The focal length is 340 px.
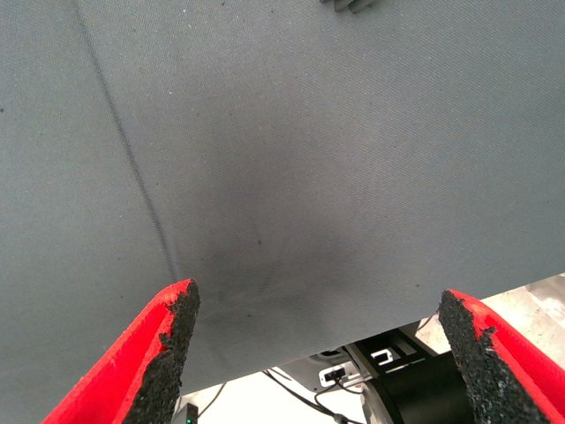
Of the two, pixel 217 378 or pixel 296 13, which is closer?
pixel 296 13

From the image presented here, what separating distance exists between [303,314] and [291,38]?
149mm

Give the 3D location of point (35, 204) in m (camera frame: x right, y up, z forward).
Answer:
(-0.118, 0.005, 0.159)

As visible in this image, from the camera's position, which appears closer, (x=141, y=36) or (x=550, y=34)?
(x=141, y=36)

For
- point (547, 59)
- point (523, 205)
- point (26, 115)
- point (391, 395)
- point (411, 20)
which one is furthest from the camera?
point (391, 395)

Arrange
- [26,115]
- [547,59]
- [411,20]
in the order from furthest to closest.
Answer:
1. [547,59]
2. [411,20]
3. [26,115]

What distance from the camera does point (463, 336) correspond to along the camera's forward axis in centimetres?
8.5

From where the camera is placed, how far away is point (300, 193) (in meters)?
0.183

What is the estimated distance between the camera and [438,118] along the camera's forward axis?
0.186 meters

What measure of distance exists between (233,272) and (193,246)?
0.086 feet

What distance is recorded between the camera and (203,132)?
165 millimetres

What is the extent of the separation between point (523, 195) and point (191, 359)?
0.733 feet

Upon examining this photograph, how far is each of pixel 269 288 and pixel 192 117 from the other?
100mm

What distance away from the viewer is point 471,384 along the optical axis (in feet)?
0.267

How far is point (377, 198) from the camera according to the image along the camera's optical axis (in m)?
0.193

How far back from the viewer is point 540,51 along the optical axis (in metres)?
0.187

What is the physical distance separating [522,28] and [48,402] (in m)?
0.326

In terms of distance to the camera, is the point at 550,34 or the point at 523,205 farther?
the point at 523,205

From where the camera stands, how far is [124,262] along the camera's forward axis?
0.174 m

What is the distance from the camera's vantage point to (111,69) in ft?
0.489

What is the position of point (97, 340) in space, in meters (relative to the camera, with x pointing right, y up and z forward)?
(-0.103, -0.067, 0.183)

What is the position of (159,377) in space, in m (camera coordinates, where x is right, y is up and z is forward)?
(-0.027, -0.034, 0.071)

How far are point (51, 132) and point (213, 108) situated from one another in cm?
7.2
